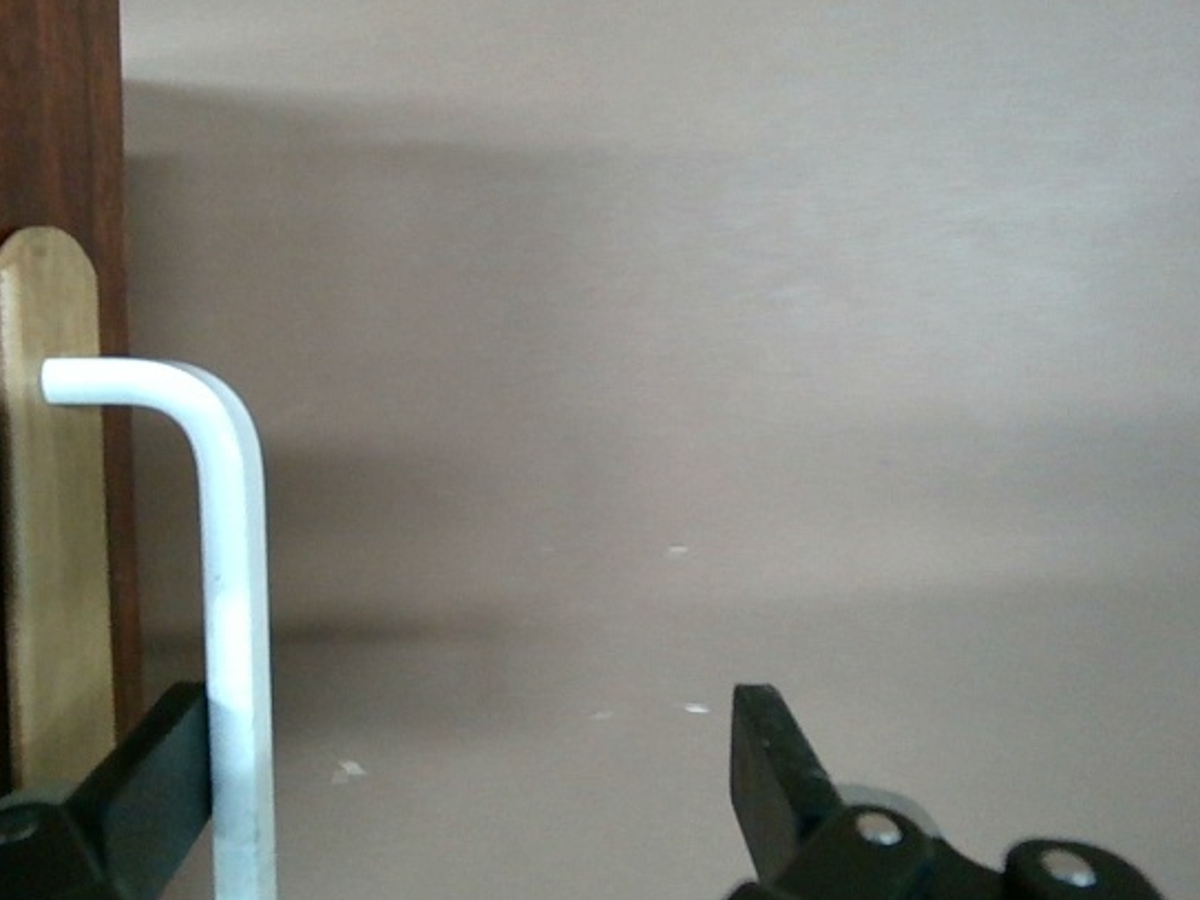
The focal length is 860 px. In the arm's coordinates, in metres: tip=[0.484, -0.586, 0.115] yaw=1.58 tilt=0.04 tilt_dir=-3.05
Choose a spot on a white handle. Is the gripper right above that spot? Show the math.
White handle: pixel (184, 392)
Spot straight below the gripper: (504, 576)
Gap right in the picture ≈ -0.044 m
Gap up in the picture ≈ 0.066 m
Picture right, in the arm's axes = (cos(yaw), sin(yaw)) = (cos(1.58), sin(1.58)) = (-0.009, 1.000)
Picture up, in the arm's axes = (-sin(yaw), cos(yaw)) = (-1.000, -0.009)
Move = gap right * picture right + gap up * picture up = -0.044 * (-0.009, 1.000) + 0.066 * (-1.000, -0.009) = (-0.066, -0.045) m
Target = tip + move = (0.484, -0.586) + (-0.066, -0.045) = (0.418, -0.631) m
Distance to move = sqrt((-0.066)^2 + (-0.045)^2) = 0.080 m
Lined up (within 0.02 m)? 0.080 >= 0.02, so no
